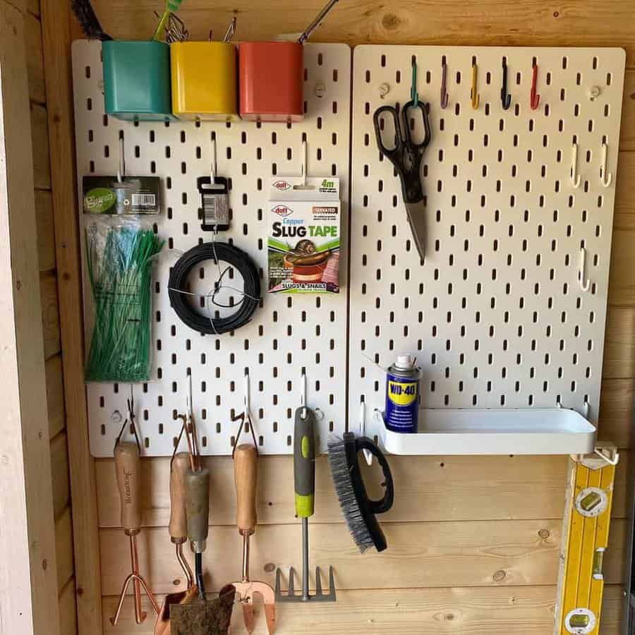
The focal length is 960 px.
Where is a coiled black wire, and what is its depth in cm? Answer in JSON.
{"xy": [216, 257], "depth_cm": 126.1}
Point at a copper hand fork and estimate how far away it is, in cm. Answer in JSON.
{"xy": [131, 516], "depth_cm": 130.5}
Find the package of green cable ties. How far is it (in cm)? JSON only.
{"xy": [120, 276], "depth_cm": 127.6}
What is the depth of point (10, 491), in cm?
114.9
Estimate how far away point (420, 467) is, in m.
1.35
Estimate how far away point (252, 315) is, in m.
1.29
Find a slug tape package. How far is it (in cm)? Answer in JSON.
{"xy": [305, 236], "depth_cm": 126.3}
